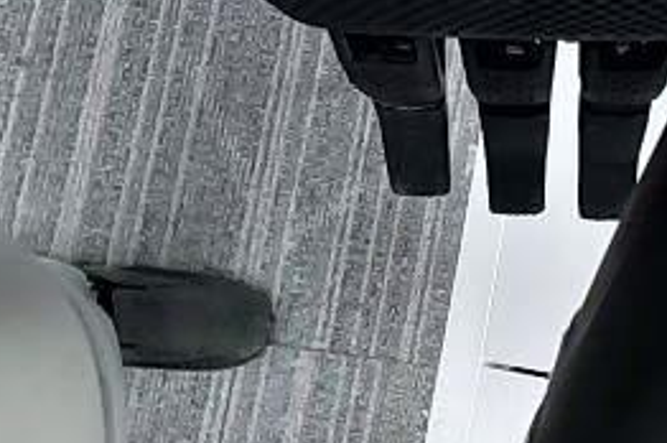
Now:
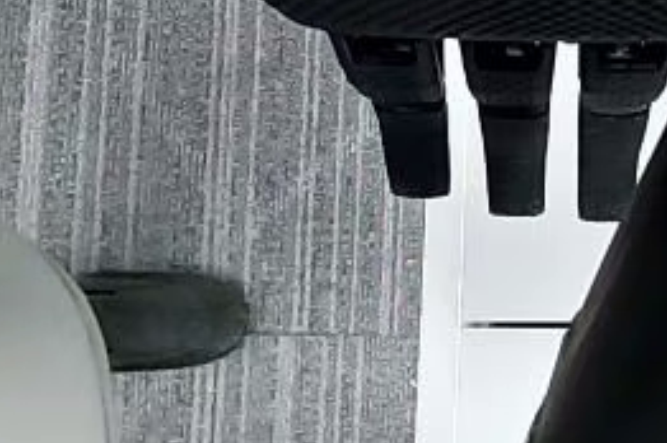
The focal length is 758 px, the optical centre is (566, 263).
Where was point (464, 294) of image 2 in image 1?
[489, 334]
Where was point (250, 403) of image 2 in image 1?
[262, 414]
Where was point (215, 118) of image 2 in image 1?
[268, 128]
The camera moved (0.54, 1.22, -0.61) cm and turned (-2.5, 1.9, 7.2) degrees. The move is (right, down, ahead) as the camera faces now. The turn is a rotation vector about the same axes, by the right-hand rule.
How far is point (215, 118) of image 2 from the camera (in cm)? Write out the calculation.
Match in image 1: (268, 128)
Lens distortion: small
Without the rotation = (268, 128) rotated by (2.5, -1.9, -7.2) degrees = (219, 133)
Shift in y = 133 - 118 = 15 px
Pixels from centre = 133 - 263 = -130 px
Depth = (focal length * move down - pixels from centre * move ahead) / shift = (758 * 1.22 - (-130) * (-0.61)) / 15 = (924.76 - 79.3) / 15 = 845.46 / 15 = 56.4 cm
